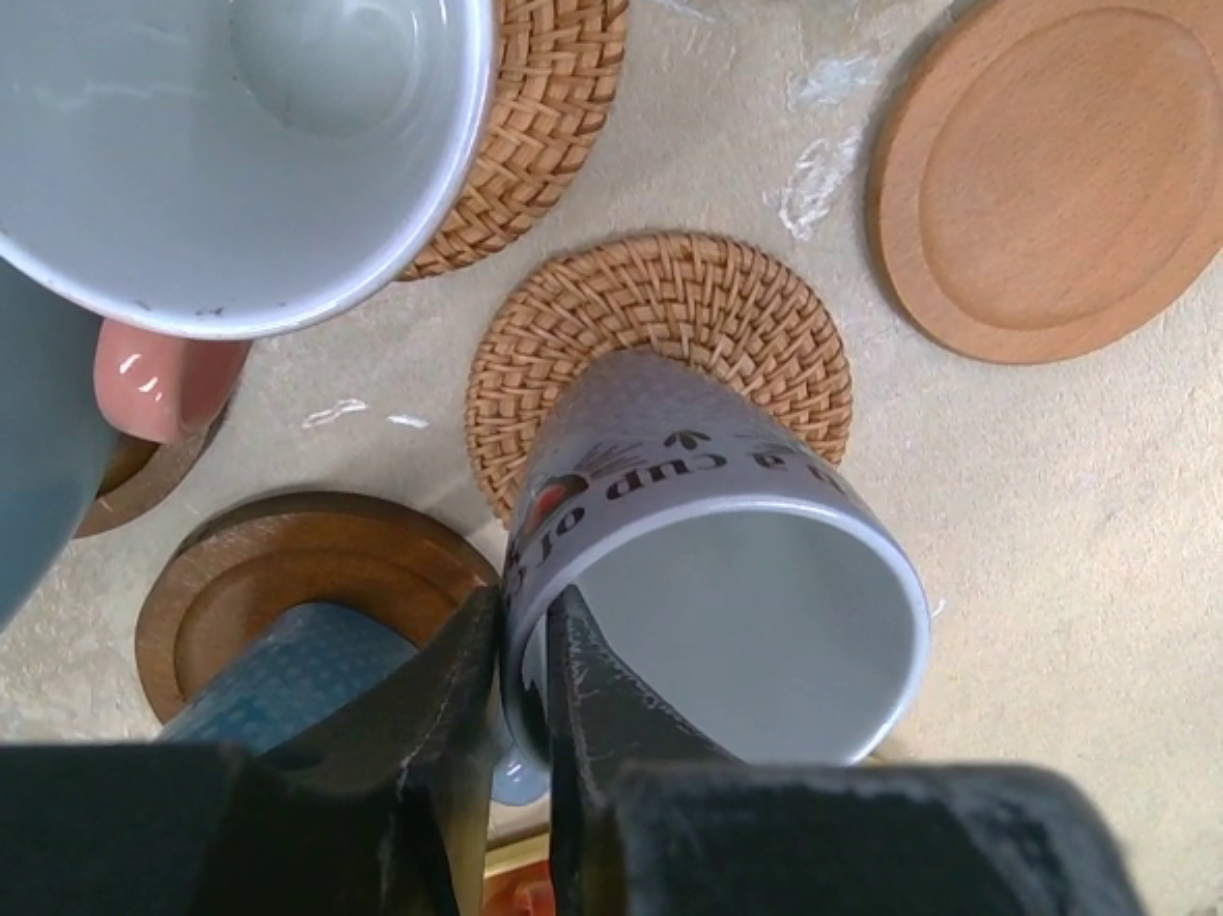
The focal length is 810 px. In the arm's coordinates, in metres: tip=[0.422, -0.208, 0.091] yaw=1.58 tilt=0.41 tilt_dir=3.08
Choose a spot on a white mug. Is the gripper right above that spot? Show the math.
White mug: pixel (732, 566)
Where the gripper would land: (525, 600)
Offset right in the image ≈ 0.045 m
Offset up in the image ≈ -0.008 m (as if seen from straight overhead; perspective puts the point's pixel above the landing spot)
Image right, in the arm's axes = (cos(yaw), sin(yaw)) = (cos(1.58), sin(1.58)) = (-0.009, 1.000)
Image up, in the arm's axes = (-sin(yaw), cos(yaw)) = (-1.000, -0.009)
Move = offset right × image right + offset up × image up = 0.045 × (-0.009, 1.000) + (-0.008) × (-1.000, -0.009) = (0.008, 0.045) m
Goal = tip + move = (0.422, -0.208) + (0.008, 0.045) = (0.430, -0.163) m
Length of the move = √(0.008² + 0.045²) = 0.046 m
Lined up (within 0.02 m)? 0.046 ≥ 0.02, so no
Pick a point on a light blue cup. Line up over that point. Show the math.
Light blue cup: pixel (5, 438)
Where the gripper would land: (525, 600)
Offset right in the image ≈ -0.084 m
Offset up in the image ≈ 0.033 m
Image right, in the arm's axes = (cos(yaw), sin(yaw)) = (cos(1.58), sin(1.58)) = (-0.009, 1.000)
Image up, in the arm's axes = (-sin(yaw), cos(yaw)) = (-1.000, -0.009)
Move = offset right × image right + offset up × image up = -0.084 × (-0.009, 1.000) + 0.033 × (-1.000, -0.009) = (-0.032, -0.084) m
Goal = tip + move = (0.422, -0.208) + (-0.032, -0.084) = (0.390, -0.292) m
Length of the move = √((-0.032)² + (-0.084)²) = 0.090 m
Lined up before the move (within 0.02 m)? 0.090 ≥ 0.02, so no
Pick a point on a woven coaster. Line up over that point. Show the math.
Woven coaster: pixel (714, 303)
Where the gripper would land: (525, 600)
Offset right in the image ≈ 0.045 m
Offset up in the image ≈ 0.040 m
Image right, in the arm's axes = (cos(yaw), sin(yaw)) = (cos(1.58), sin(1.58)) = (-0.009, 1.000)
Image up, in the arm's axes = (-sin(yaw), cos(yaw)) = (-1.000, -0.009)
Move = offset right × image right + offset up × image up = 0.045 × (-0.009, 1.000) + 0.040 × (-1.000, -0.009) = (-0.040, 0.045) m
Goal = tip + move = (0.422, -0.208) + (-0.040, 0.045) = (0.382, -0.163) m
Length of the move = √((-0.040)² + 0.045²) = 0.060 m
Lined up before the move (within 0.02 m)? 0.060 ≥ 0.02, so no
